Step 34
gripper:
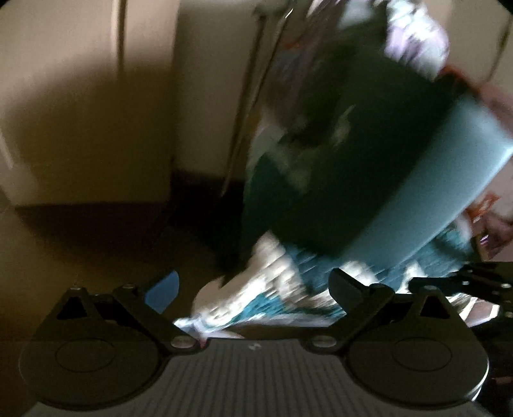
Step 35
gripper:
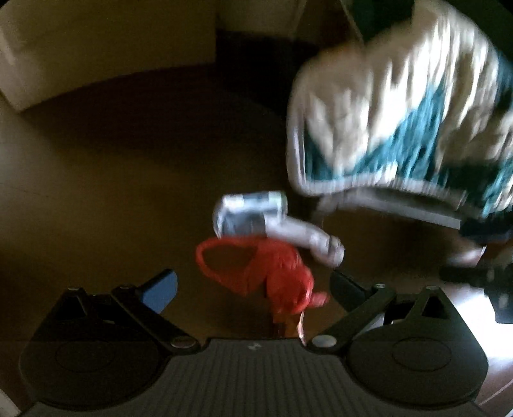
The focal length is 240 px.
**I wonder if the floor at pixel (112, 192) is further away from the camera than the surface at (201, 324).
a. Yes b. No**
a. Yes

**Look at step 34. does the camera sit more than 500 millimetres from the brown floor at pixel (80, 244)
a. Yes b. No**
a. Yes

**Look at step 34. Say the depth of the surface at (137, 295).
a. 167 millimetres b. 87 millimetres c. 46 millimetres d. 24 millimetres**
b. 87 millimetres

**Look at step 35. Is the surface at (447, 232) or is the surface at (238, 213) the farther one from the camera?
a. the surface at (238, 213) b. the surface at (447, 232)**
b. the surface at (447, 232)

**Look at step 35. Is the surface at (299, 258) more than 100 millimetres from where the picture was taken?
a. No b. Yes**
b. Yes

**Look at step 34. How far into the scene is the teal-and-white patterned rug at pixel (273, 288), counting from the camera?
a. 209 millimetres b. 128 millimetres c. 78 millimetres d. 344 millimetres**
d. 344 millimetres

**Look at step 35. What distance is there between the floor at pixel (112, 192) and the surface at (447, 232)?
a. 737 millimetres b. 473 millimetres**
a. 737 millimetres

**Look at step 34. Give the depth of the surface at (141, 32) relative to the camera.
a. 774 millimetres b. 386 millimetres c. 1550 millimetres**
b. 386 millimetres

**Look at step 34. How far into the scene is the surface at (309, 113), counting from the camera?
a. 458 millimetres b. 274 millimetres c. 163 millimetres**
a. 458 millimetres

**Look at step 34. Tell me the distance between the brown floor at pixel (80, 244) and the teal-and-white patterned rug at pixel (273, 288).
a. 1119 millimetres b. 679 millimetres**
b. 679 millimetres

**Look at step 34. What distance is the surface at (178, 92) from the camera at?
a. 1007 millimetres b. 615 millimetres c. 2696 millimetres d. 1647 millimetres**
b. 615 millimetres

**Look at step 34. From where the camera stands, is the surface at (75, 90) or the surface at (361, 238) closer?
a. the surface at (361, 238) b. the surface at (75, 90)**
a. the surface at (361, 238)

